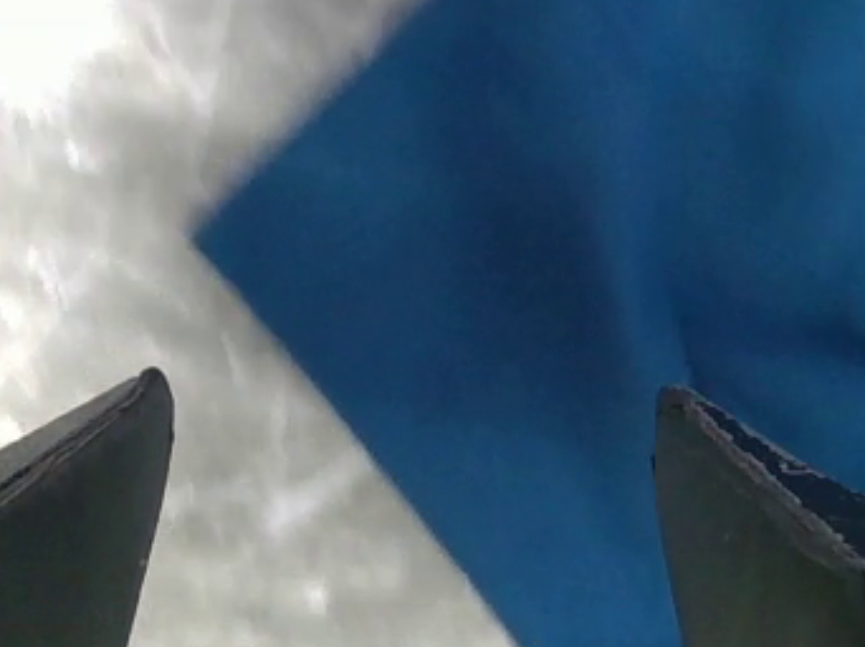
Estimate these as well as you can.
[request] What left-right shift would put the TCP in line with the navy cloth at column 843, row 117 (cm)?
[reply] right: 7.4 cm
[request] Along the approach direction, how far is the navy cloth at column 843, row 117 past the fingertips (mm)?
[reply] 52 mm
